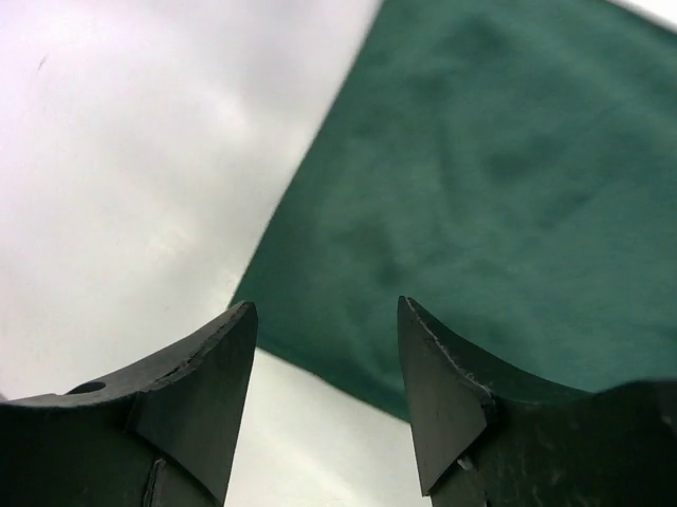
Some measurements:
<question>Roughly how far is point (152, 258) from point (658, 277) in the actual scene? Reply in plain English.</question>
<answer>The distance of point (152, 258) from point (658, 277) is about 27.2 centimetres.</answer>
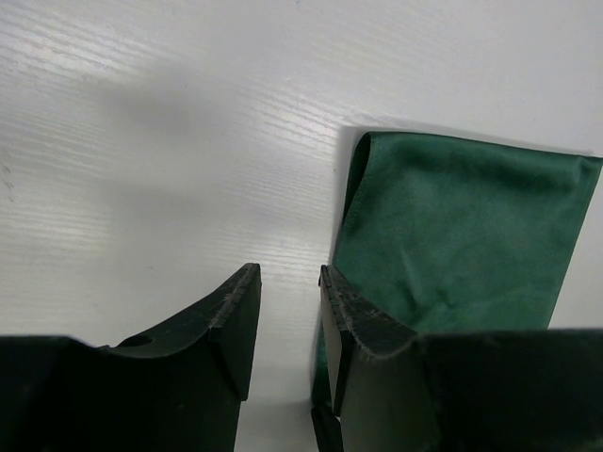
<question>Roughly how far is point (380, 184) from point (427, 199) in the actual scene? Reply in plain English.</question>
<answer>The distance of point (380, 184) from point (427, 199) is about 4.7 centimetres.</answer>
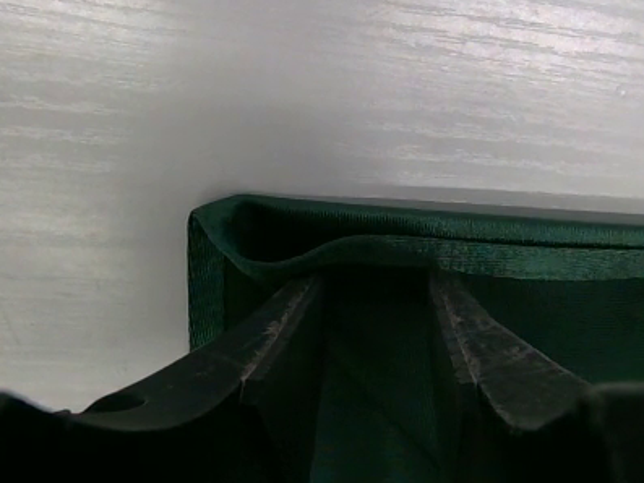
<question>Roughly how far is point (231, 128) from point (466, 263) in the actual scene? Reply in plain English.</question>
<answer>The distance of point (231, 128) from point (466, 263) is about 6.2 centimetres.</answer>
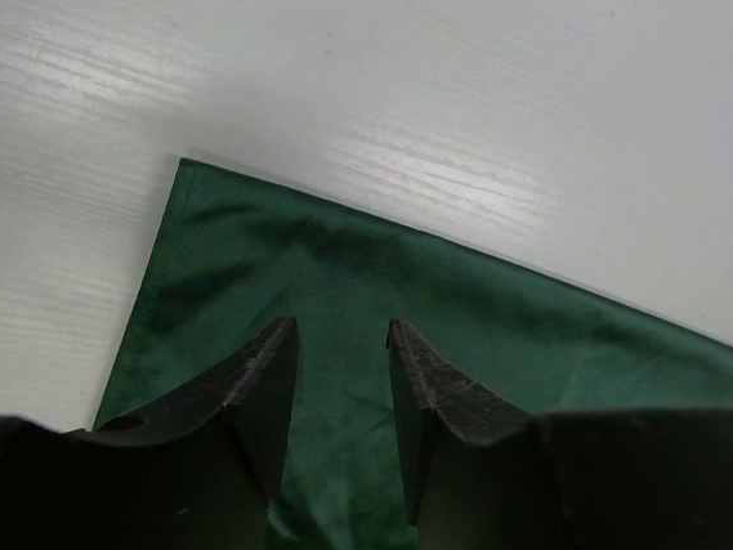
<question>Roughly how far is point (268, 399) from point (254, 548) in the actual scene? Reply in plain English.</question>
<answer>The distance of point (268, 399) from point (254, 548) is about 2.8 centimetres.</answer>
